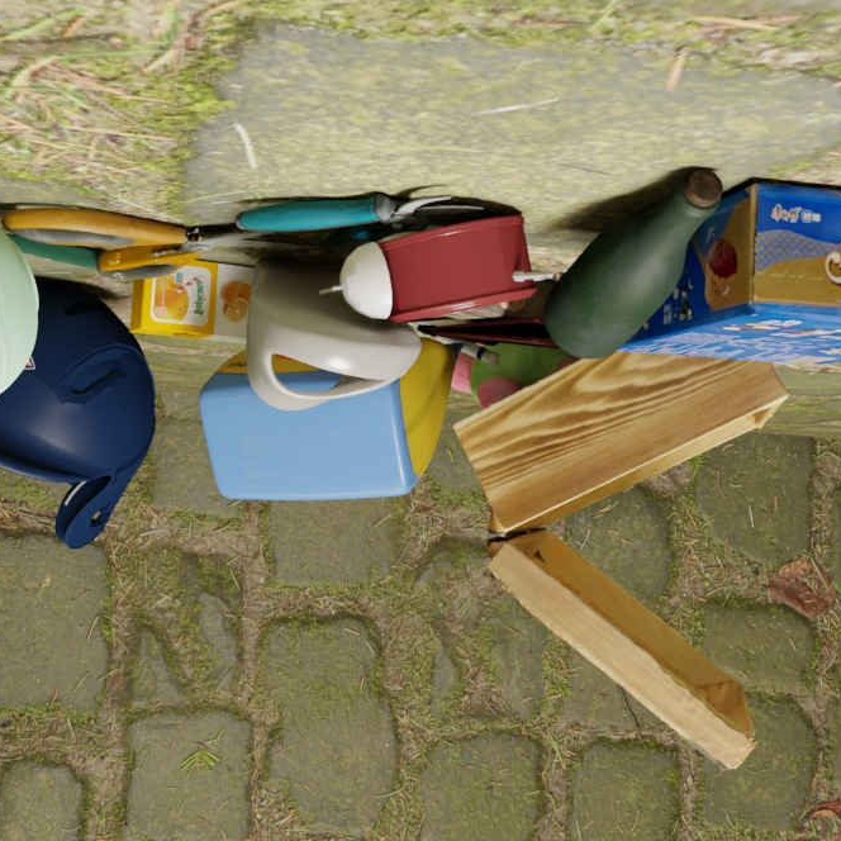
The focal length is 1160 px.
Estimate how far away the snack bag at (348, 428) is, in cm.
92.0
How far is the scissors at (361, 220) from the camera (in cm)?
68.5
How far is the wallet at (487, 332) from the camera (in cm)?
90.6
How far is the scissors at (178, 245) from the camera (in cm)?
78.9
